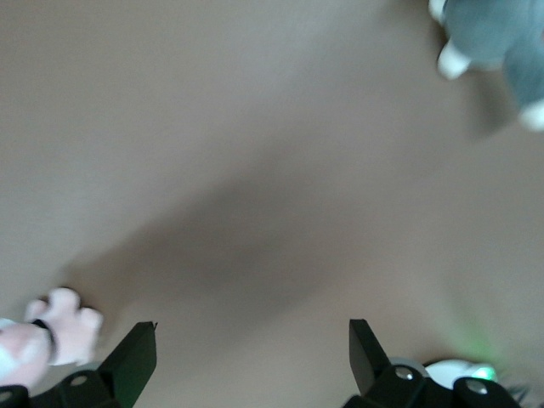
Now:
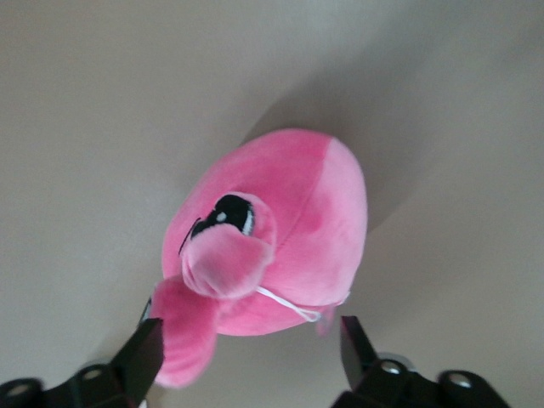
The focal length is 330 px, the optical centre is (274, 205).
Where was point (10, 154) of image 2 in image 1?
[53, 77]
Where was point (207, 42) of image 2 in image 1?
[230, 36]
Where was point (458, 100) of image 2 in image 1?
[372, 110]
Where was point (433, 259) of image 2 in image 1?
[345, 213]
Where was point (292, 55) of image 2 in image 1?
[282, 59]
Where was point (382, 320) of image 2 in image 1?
[306, 257]
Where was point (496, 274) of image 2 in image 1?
[382, 230]
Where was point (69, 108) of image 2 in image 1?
[116, 54]
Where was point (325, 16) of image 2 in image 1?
[306, 41]
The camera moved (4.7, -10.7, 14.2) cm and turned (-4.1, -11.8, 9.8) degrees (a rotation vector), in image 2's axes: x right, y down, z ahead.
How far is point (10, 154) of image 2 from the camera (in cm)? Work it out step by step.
In image 1: (53, 77)
Lens distortion: small
With the camera's turn undone = (53, 77) rotated by (4.1, 11.8, -9.8) degrees = (118, 96)
Shift in x = 118 - 10 = 108 px
Pixels from centre = 118 - 274 = -156 px
Depth = (focal length · move right - pixels from centre · move ahead) / shift = (330 · 4.7 - (-156) · 14.2) / 108 = (1551 - (-2215.2)) / 108 = 3766.2 / 108 = 34.9 cm
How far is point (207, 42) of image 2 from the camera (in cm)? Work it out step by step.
In image 1: (230, 36)
Lens distortion: small
With the camera's turn undone = (230, 36) rotated by (4.1, 11.8, -9.8) degrees = (267, 12)
Shift in x = 267 - 207 = 60 px
Pixels from centre = 267 - 274 = -7 px
Depth = (focal length · move right - pixels from centre · move ahead) / shift = (330 · 4.7 - (-7) · 14.2) / 60 = (1551 - (-99.4)) / 60 = 1650.4 / 60 = 27.5 cm
